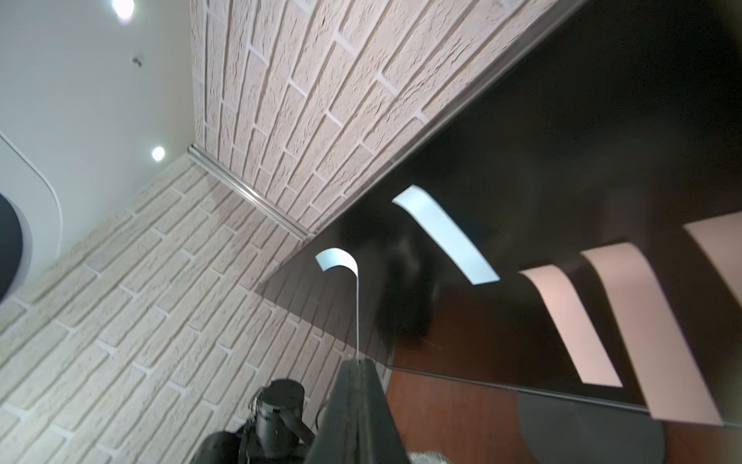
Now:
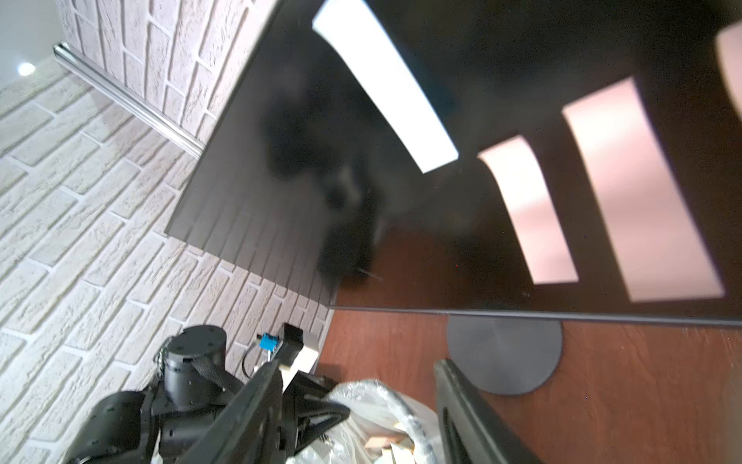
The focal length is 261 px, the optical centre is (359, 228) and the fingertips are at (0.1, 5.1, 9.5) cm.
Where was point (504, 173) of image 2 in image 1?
[544, 287]
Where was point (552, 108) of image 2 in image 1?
[575, 247]
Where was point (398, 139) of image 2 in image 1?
[449, 256]
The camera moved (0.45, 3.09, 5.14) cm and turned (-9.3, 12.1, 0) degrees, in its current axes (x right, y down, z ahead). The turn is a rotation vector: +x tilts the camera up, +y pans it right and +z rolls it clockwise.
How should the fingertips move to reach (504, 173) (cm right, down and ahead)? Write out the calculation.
Match in image 1: (544, 287)
Lens distortion: small, but non-square pixels can throw off triangulation
Depth by eye ≈ 13.8 cm
Right of the camera ≈ 7.7 cm
Down from the camera ≈ -2.7 cm
Offset = (right, down, depth) − fingertips = (7.7, -2.7, 13.8) − (0.1, 5.1, 9.5) = (7.6, -7.8, 4.3) cm
Would the fingertips close on that exact spot? no
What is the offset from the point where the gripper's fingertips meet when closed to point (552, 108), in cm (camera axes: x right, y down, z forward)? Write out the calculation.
Match in image 1: (575, 247)
Lens distortion: small, but non-square pixels can throw off triangulation
Depth by eye ≈ 10.4 cm
Right of the camera ≈ 7.7 cm
Down from the camera ≈ -4.5 cm
Offset = (right, down, depth) − fingertips = (7.7, -4.5, 10.4) − (0.1, 5.1, 9.5) = (7.6, -9.6, 0.9) cm
Would the fingertips close on that exact spot? no
